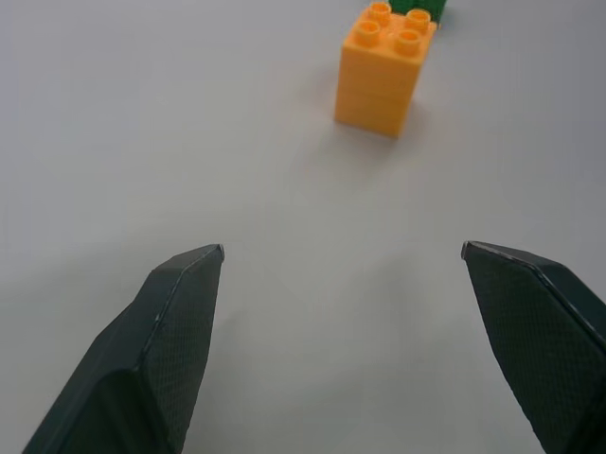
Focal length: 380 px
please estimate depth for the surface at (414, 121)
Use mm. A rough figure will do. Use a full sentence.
The estimated depth of the surface at (414, 121) from the camera is 169 millimetres.
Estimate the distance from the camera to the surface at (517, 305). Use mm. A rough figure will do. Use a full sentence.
The depth of the surface at (517, 305) is 76 millimetres.
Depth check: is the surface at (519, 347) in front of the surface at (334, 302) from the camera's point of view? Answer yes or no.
Yes.
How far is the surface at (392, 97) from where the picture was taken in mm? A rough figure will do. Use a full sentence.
Along the camera's viewing axis, the surface at (392, 97) is 150 millimetres out.
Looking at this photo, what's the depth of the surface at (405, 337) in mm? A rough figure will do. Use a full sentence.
In camera coordinates, the surface at (405, 337) has a depth of 106 millimetres.
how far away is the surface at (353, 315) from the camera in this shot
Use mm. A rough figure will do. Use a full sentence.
The z-distance from the camera to the surface at (353, 315) is 111 millimetres.
